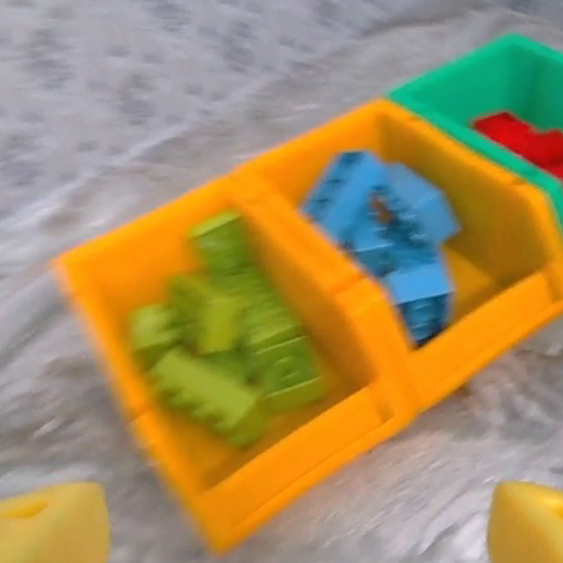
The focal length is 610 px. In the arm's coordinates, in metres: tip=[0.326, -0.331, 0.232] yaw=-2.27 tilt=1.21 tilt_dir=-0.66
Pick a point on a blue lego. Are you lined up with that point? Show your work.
Blue lego: pixel (337, 202)
Going straight down, the gripper lands: below the picture
Error right in the picture ≈ 0.008 m
Error up in the picture ≈ 0.260 m
Picture right, in the arm's axes = (cos(yaw), sin(yaw)) = (cos(-2.27), sin(-2.27)) = (-0.644, -0.765)
Picture up, in the arm's axes = (-sin(yaw), cos(yaw)) = (0.765, -0.644)
Move = error right × picture right + error up × picture up = 0.008 × (-0.644, -0.765) + 0.260 × (0.765, -0.644) = (0.194, -0.174) m
New position = tip + move = (0.326, -0.331) + (0.194, -0.174) = (0.520, -0.505) m
Distance to move = √(0.194² + (-0.174)²) = 0.261 m
Lined up (within 0.02 m)? 0.261 ≥ 0.02, so no
